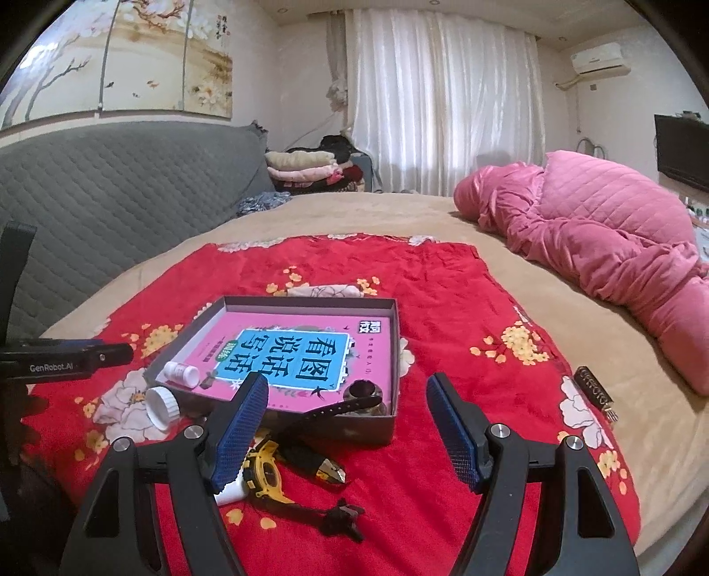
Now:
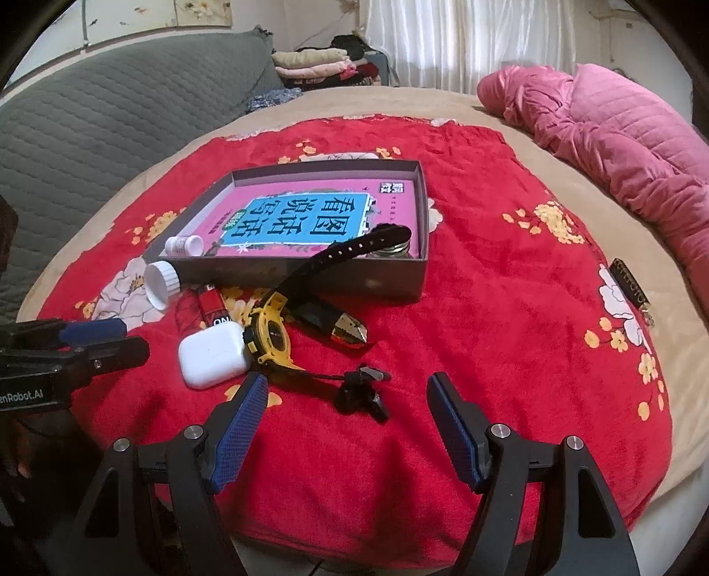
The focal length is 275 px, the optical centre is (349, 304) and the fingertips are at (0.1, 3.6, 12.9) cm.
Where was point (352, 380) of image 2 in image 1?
[333, 515]
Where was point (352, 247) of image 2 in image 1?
[332, 409]
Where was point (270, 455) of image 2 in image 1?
[267, 568]
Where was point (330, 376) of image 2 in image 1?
[316, 508]
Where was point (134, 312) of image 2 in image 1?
[135, 425]
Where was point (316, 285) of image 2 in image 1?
[303, 431]
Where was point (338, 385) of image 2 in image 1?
[323, 515]
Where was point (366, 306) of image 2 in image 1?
[345, 450]
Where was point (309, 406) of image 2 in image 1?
[299, 530]
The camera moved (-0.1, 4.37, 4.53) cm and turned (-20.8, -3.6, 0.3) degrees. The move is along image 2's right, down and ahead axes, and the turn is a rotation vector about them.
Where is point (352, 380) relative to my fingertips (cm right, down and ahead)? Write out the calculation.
In image 1: (333, 515)
Lens distortion: too large to triangulate
Depth ≈ 15.1 cm
Right of the camera = (x - centre x) × depth / focal length = (352 - 349) × 15.1 / 275 = 0.2 cm
Down from the camera = (y - centre y) × depth / focal length = (380 - 304) × 15.1 / 275 = 4.2 cm
Offset = (right, down, depth) - fingertips = (0.2, 4.2, 15.1) - (0.1, 3.6, 12.9) = (0.1, 0.6, 2.2) cm
If I closed now, would that point be between the fingertips? no
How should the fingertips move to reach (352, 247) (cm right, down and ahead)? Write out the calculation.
In image 1: (332, 409)
Lens distortion: too large to triangulate
Depth ≈ 18.3 cm
Right of the camera = (x - centre x) × depth / focal length = (352 - 349) × 18.3 / 275 = 0.2 cm
Down from the camera = (y - centre y) × depth / focal length = (247 - 304) × 18.3 / 275 = -3.8 cm
Offset = (right, down, depth) - fingertips = (0.2, -3.8, 18.3) - (0.1, 3.6, 12.9) = (0.1, -7.4, 5.4) cm
If I closed now, would that point be between the fingertips? no
